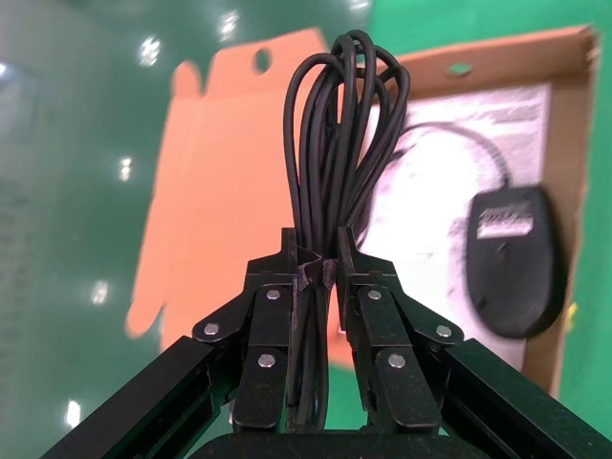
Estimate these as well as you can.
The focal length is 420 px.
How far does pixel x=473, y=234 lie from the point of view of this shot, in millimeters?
294 millimeters

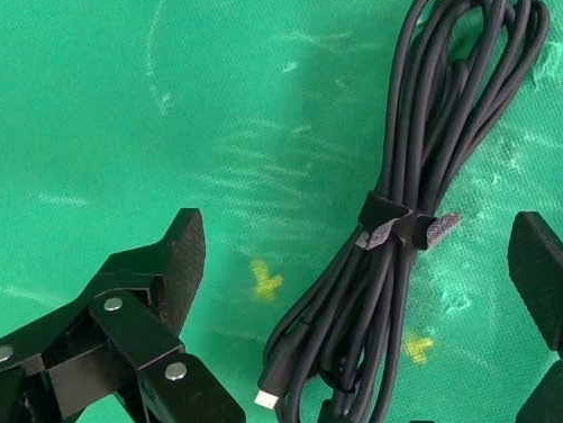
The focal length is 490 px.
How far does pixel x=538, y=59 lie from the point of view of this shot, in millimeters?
160 millimeters

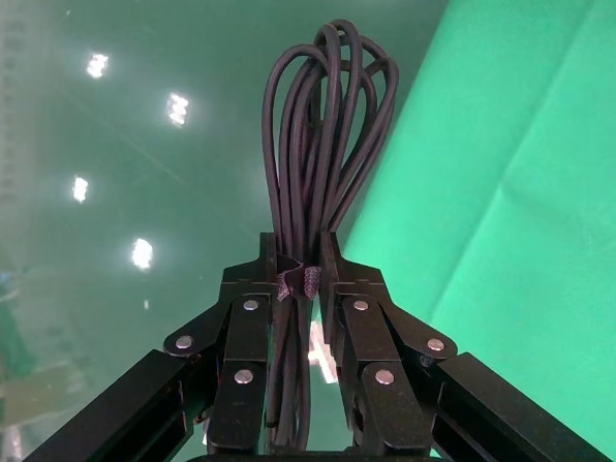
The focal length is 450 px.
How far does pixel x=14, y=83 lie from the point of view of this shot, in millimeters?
960 millimeters

